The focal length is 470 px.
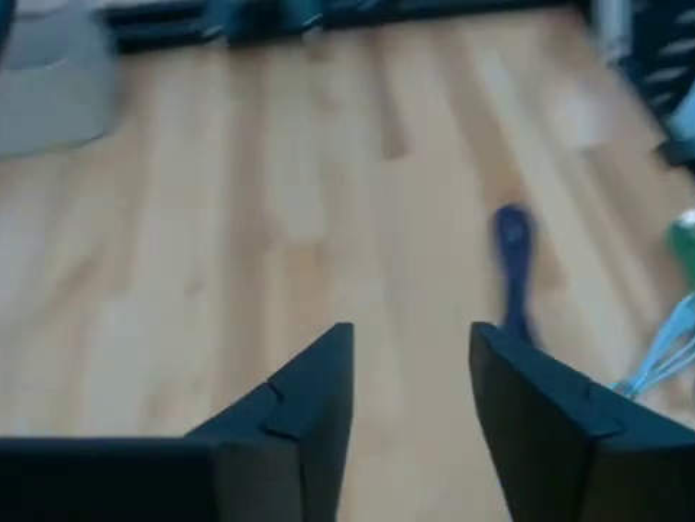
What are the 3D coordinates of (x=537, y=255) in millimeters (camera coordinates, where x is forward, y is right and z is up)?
(360, 150, 4)

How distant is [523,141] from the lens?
429 millimetres

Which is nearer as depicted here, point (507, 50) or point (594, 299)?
point (594, 299)

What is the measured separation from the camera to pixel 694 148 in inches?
15.65

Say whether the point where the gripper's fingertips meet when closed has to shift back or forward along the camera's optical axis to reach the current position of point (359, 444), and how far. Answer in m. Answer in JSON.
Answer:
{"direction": "forward", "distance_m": 0.186}

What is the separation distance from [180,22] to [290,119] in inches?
7.97

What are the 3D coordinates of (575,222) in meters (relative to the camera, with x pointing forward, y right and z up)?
(0.374, 0.187, 0.031)

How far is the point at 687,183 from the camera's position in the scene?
1.274ft

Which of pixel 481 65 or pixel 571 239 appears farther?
pixel 481 65

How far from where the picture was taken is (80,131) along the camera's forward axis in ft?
1.491

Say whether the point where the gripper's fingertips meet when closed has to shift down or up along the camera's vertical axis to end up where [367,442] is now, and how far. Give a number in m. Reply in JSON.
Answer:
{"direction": "down", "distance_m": 0.095}

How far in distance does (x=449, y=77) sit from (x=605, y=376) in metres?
0.332

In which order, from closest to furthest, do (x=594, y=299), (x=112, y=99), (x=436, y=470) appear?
(x=436, y=470), (x=594, y=299), (x=112, y=99)

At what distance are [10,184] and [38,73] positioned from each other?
0.109 meters

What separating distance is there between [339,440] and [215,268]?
12.17 inches

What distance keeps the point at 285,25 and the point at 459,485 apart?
0.487 m

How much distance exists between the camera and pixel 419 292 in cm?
35.1

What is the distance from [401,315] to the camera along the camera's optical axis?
0.341 m

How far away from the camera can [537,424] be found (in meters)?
0.071

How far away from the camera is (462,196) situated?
1.306 feet

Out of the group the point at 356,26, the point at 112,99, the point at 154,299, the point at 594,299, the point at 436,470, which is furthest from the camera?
the point at 356,26

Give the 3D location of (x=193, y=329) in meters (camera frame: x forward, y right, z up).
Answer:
(0.348, -0.112, -0.050)

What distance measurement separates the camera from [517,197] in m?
0.393

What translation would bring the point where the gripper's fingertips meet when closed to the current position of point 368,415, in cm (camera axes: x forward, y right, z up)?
(19.6, -0.2, -8.0)

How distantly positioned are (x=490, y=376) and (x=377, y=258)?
0.920 ft

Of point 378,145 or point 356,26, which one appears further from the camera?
point 356,26

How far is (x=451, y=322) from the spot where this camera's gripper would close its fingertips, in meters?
0.235
